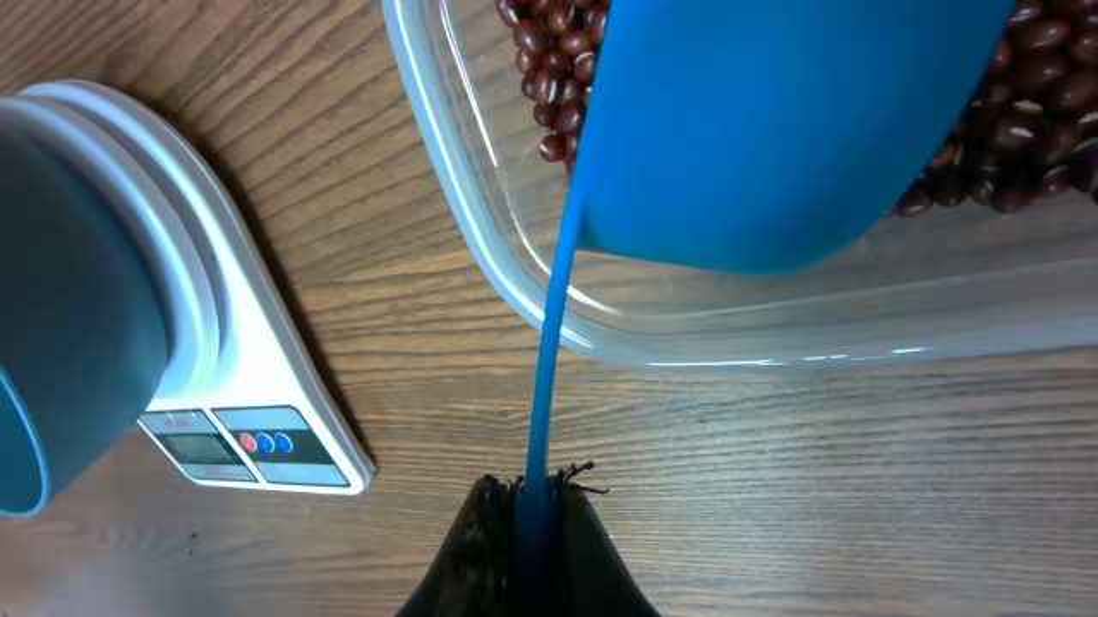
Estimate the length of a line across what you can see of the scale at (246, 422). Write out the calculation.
Physical size: about 21.6 cm
Edges: (63, 80), (281, 491)
Apparent size = sqrt((281 - 63)^2 + (491 - 80)^2) = 465 px
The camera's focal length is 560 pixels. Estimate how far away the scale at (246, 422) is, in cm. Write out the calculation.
Distance = focal length * physical size / apparent size = 560 * 21.6 / 465 = 26.0 cm
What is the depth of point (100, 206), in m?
0.207
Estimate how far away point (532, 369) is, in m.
0.222
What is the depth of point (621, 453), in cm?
22.3
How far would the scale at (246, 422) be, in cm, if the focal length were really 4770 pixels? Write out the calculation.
Distance = focal length * physical size / apparent size = 4770 * 21.6 / 465 = 221.6 cm
